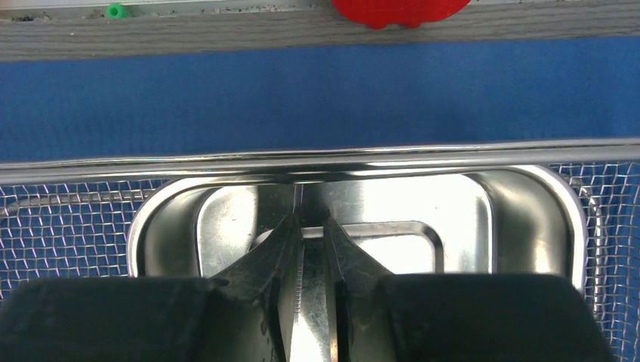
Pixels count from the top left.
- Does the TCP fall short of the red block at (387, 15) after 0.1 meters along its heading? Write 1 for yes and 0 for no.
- 0
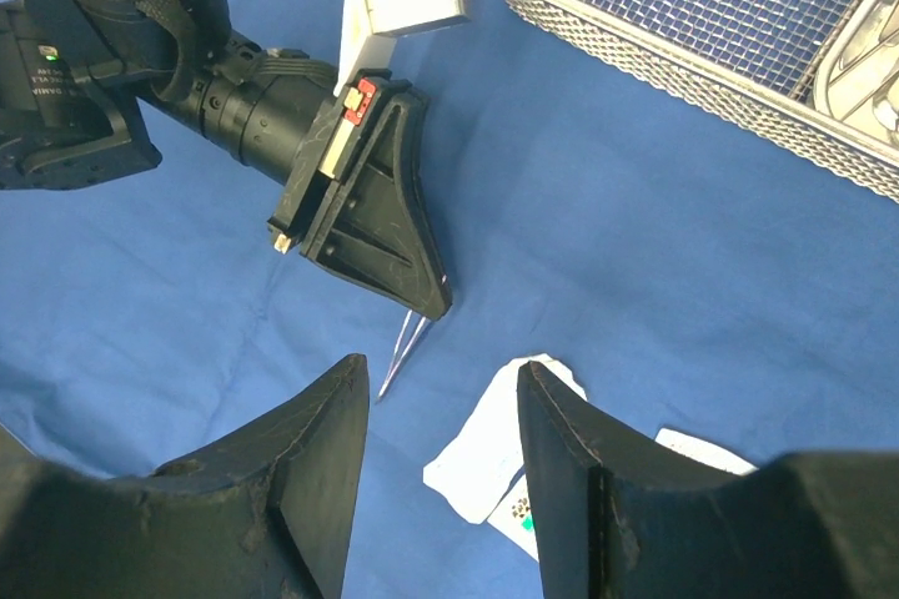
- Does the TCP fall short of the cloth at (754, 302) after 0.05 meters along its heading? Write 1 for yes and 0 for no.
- 1
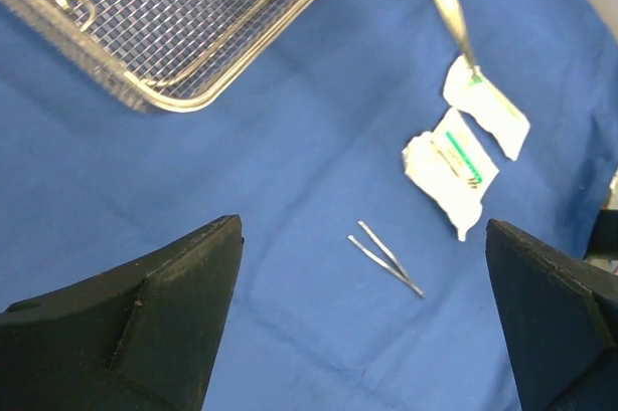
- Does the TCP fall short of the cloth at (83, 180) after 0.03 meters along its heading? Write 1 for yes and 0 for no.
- 1
